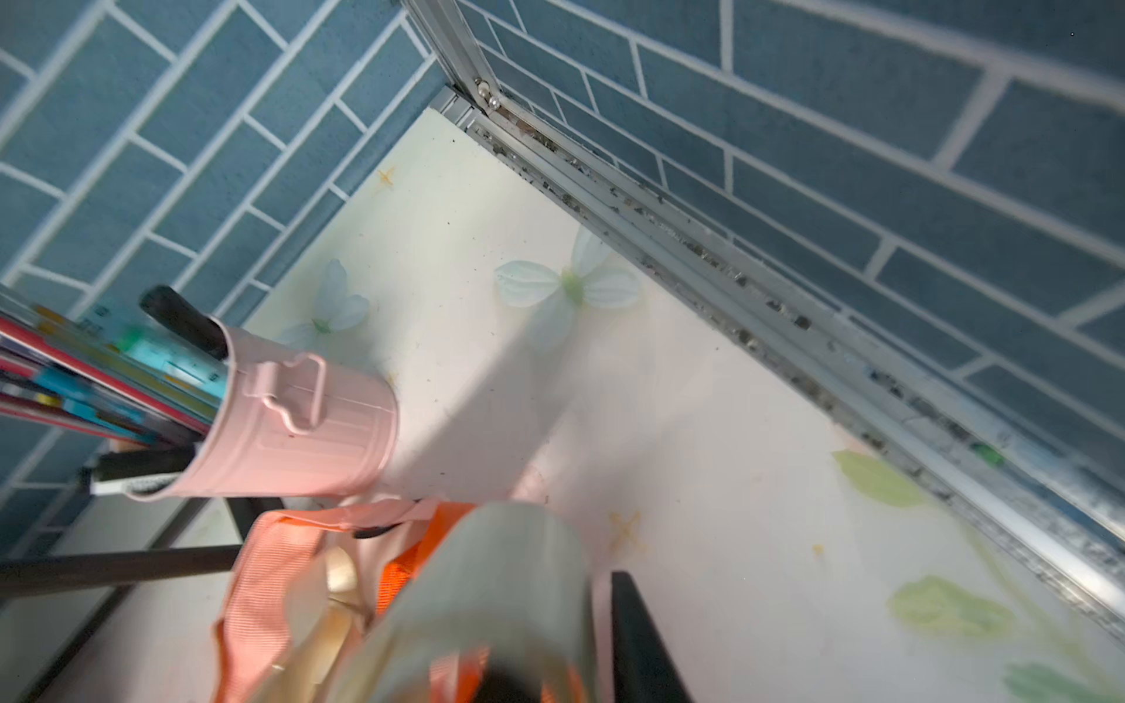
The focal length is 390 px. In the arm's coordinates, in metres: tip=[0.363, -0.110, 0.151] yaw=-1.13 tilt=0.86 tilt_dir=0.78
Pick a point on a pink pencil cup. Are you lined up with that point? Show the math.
Pink pencil cup: pixel (306, 420)
Going straight down, the gripper lands at: (662, 546)
Offset right in the image ~ -0.191 m
Offset up in the image ~ 0.062 m
Image right, in the arm's axes = (cos(yaw), sin(yaw)) = (cos(-1.13), sin(-1.13)) = (0.427, -0.904)
Image up, in the arm's axes = (-sin(yaw), cos(yaw)) = (0.904, 0.427)
Move = offset right * image right + offset up * image up = -0.191 * (0.427, -0.904) + 0.062 * (0.904, 0.427) = (-0.026, 0.199) m
Target = tip + move = (0.363, -0.110) + (-0.026, 0.199) = (0.337, 0.089) m
Length of the move = sqrt((-0.026)**2 + 0.199**2) = 0.201 m
Lined up (within 0.02 m)? 0.201 >= 0.02, so no
